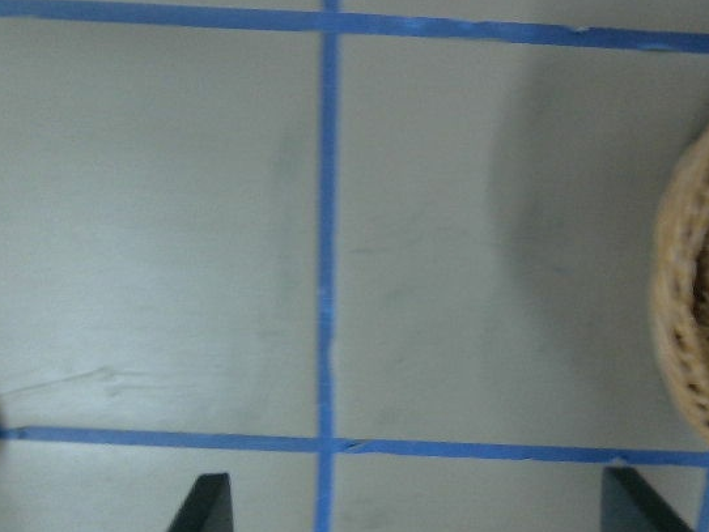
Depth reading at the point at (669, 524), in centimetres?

12

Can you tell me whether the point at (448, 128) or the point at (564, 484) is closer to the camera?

point at (448, 128)

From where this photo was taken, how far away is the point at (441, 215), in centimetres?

33

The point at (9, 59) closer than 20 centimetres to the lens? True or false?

false

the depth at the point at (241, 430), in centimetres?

36

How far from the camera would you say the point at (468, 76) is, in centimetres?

31

